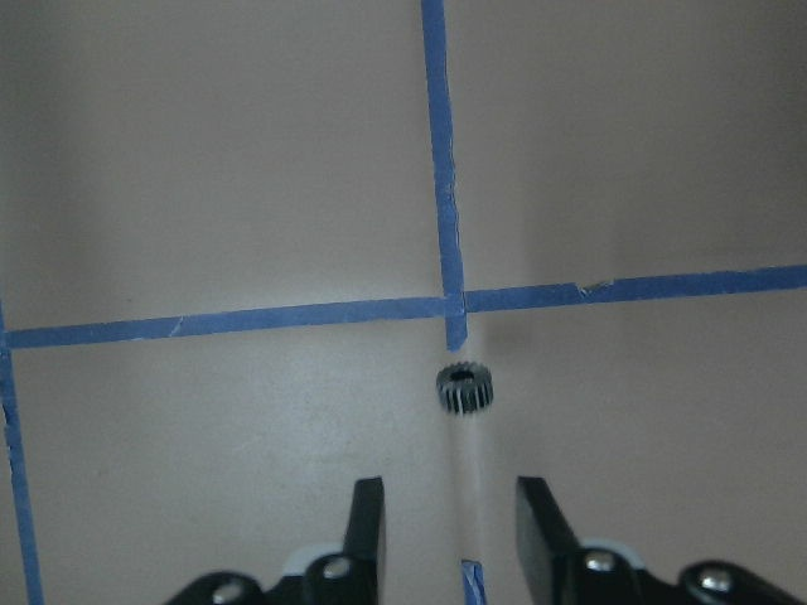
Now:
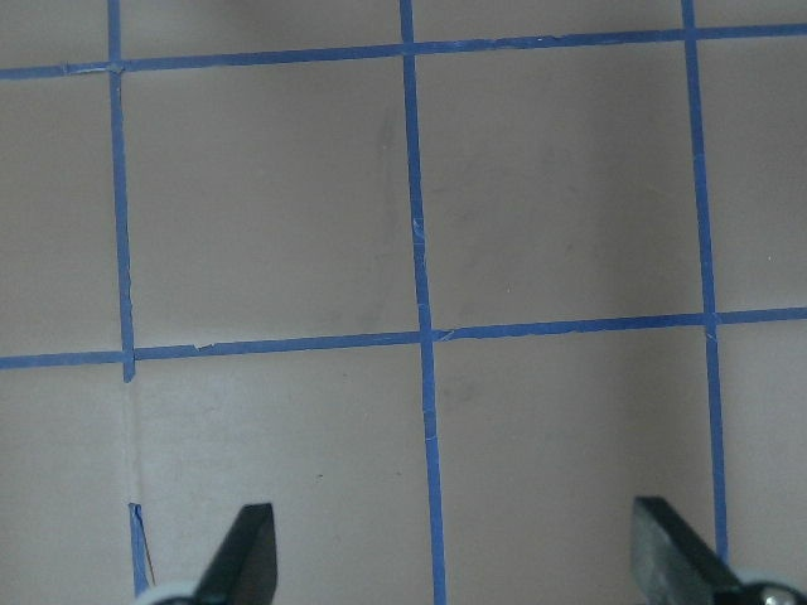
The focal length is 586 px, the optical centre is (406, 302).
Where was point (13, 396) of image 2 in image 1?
[260, 375]
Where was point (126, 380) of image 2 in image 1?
[453, 345]
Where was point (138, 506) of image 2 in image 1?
[474, 563]
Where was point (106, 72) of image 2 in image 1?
out of view
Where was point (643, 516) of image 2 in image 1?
on the gripper
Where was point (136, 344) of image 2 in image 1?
[468, 284]
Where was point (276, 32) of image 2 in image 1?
out of view
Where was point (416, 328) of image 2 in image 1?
out of view
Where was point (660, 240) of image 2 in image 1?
out of view
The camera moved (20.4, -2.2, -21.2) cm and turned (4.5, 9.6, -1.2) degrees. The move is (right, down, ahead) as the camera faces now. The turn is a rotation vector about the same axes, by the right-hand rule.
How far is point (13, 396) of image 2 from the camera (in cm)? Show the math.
Match in image 1: (260, 375)
Lens distortion: small
With the camera's turn undone = (260, 375) rotated by (-4.5, -9.6, 1.2) degrees = (145, 424)
Disparity in x = 145 - 13 = 132 px
Pixels from centre = 145 - 406 = -261 px
Depth = (focal length * move right - pixels from centre * move ahead) / disparity = (586 * 20.4 - (-261) * (-21.2)) / 132 = (11954.4 - 5533.2) / 132 = 6421.2 / 132 = 48.6 cm
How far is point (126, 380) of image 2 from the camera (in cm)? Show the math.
Match in image 1: (453, 345)
Lens distortion: small
With the camera's turn undone = (453, 345) rotated by (-4.5, -9.6, 1.2) degrees = (353, 392)
Disparity in x = 353 - 126 = 227 px
Pixels from centre = 353 - 406 = -53 px
Depth = (focal length * move right - pixels from centre * move ahead) / disparity = (586 * 20.4 - (-53) * (-21.2)) / 227 = (11954.4 - 1123.6) / 227 = 10830.8 / 227 = 47.7 cm
